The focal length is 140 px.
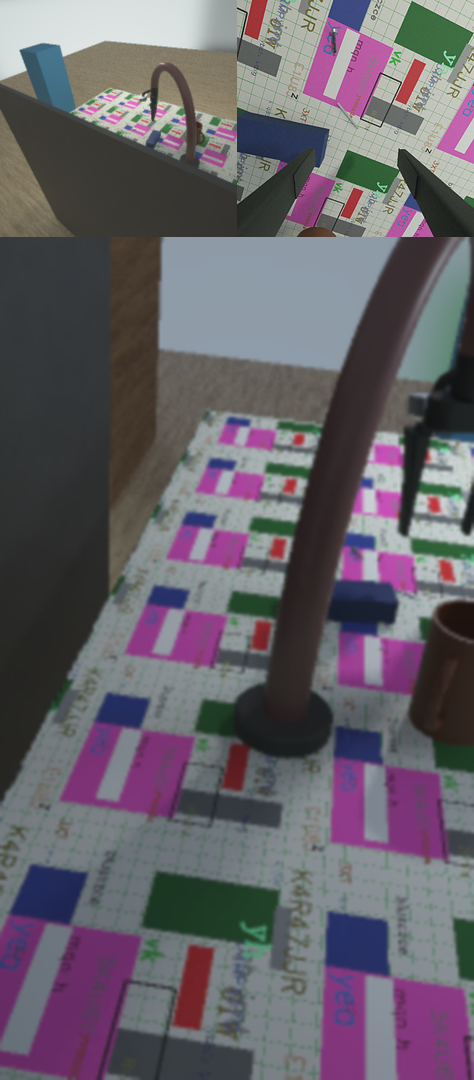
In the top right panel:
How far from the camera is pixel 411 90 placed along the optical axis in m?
0.191

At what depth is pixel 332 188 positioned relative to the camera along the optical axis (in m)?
0.227

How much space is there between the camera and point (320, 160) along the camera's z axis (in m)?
0.186

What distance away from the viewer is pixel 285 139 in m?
0.181

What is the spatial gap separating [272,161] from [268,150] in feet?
0.146

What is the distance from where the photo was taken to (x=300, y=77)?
191 millimetres

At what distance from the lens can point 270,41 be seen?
18.3cm

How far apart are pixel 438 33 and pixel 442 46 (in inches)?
0.65

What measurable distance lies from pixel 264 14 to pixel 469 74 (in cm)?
27.9

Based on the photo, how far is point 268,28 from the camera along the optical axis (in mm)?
180

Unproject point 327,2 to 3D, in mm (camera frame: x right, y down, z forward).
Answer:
(-35, -143, 172)

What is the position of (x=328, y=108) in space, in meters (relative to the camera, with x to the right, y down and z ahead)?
(-0.039, -0.015, 0.199)

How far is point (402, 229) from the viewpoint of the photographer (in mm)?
241

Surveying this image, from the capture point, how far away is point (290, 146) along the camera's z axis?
0.600 feet

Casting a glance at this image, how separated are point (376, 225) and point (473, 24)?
1.106ft

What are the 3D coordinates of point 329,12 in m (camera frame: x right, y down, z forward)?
(-0.033, -0.132, 0.174)
